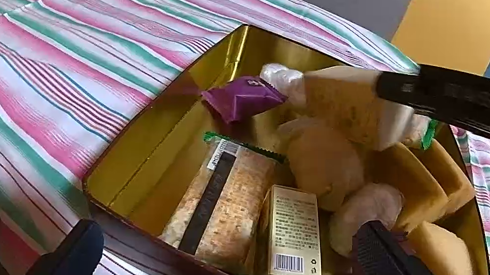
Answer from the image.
[request] Sanity check: how long is the purple foil packet really?
[reply] I'd guess 2.3 in.
[request] From where the camera stands, is the barcode or the gold rectangular metal tin closer?
[reply] Looks like the barcode.
[request] So how far away from us is the purple foil packet in this picture?
[reply] It's 10.1 in away.
[request] Let me check the distance from the purple foil packet located at [241, 98] to the barcode located at [289, 263].
[reply] It's about 5.9 in.
